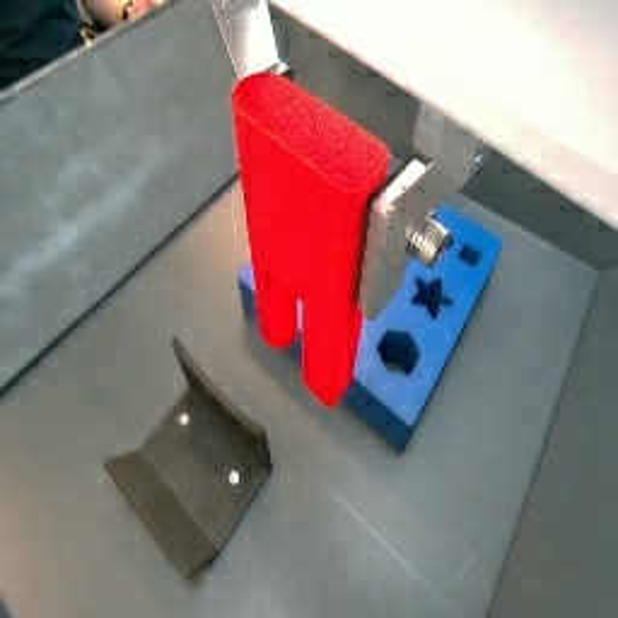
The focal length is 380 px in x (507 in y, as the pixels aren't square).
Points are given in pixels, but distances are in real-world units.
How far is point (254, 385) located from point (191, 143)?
30.6 cm

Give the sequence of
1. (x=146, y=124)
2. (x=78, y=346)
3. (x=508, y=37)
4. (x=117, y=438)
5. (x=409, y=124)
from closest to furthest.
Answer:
(x=508, y=37) → (x=117, y=438) → (x=78, y=346) → (x=146, y=124) → (x=409, y=124)

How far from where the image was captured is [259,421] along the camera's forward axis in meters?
0.41

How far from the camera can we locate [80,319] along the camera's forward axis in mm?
479

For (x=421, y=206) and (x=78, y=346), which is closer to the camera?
(x=421, y=206)

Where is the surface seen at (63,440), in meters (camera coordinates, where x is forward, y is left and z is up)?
(0.406, 0.258, -0.107)

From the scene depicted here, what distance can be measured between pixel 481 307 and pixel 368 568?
27.3 centimetres

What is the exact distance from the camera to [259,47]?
0.405ft

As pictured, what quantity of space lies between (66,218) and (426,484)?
0.48 m

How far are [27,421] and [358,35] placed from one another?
1.578 ft

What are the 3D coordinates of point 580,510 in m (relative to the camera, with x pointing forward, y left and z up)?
(0.317, -0.237, -0.129)

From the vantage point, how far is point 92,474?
15.24 inches

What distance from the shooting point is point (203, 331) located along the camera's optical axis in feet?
1.52

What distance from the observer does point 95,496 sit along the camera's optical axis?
0.38 metres

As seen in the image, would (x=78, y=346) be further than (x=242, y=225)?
No

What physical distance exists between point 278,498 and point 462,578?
0.573 feet

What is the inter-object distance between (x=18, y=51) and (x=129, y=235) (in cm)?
47.4

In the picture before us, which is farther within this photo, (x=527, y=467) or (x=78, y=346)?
(x=78, y=346)

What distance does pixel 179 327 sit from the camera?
469 millimetres

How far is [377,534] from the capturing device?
0.35 meters

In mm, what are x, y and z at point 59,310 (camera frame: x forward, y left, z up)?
(463, 301, -1)

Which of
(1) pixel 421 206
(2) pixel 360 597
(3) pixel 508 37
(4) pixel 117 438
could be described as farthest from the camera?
(4) pixel 117 438

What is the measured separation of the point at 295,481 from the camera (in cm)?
37.7
